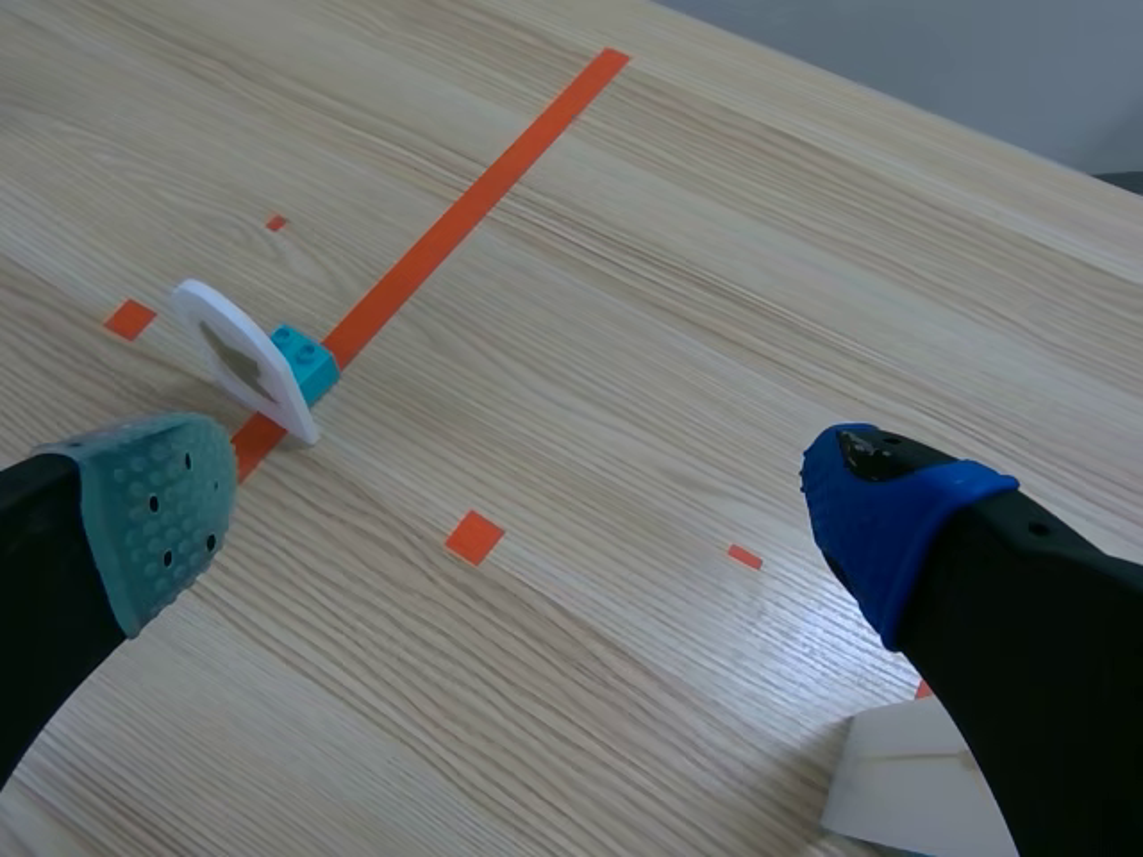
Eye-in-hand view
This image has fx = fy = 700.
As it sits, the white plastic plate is 8 cm tall.
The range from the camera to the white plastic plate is 29 cm.
